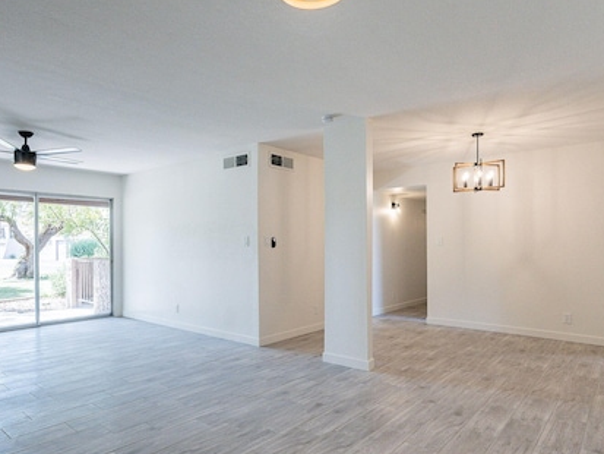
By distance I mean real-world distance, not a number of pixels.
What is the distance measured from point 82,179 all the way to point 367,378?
6.11 meters

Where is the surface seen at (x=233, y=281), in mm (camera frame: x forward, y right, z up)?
(5702, -1034, -822)

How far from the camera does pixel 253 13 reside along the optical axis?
2.33 meters

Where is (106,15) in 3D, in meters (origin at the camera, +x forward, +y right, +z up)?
(2.25, -1.14, 1.21)

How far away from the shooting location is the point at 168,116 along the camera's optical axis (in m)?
4.14

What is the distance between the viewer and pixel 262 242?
5424 millimetres

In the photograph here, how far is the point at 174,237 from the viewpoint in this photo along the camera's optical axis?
258 inches

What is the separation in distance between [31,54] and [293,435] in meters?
3.28

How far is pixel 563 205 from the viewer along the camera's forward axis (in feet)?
19.7

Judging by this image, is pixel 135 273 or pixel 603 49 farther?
pixel 135 273

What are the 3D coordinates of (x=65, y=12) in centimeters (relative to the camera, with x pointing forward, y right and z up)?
(220, -135, 121)

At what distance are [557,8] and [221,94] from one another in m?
2.42

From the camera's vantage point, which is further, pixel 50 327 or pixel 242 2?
pixel 50 327

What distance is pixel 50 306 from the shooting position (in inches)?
266

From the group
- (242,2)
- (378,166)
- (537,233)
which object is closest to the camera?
(242,2)

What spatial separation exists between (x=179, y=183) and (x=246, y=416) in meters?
4.47

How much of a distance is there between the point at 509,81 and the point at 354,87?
123 cm

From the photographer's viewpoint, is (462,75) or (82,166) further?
(82,166)

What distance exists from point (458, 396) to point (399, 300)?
5.02m

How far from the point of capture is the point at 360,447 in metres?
2.66

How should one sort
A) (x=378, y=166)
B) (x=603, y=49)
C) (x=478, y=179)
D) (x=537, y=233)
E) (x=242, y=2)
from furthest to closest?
(x=378, y=166) > (x=537, y=233) > (x=478, y=179) > (x=603, y=49) > (x=242, y=2)

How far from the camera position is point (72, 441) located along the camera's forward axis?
8.41 feet

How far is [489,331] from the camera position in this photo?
640cm
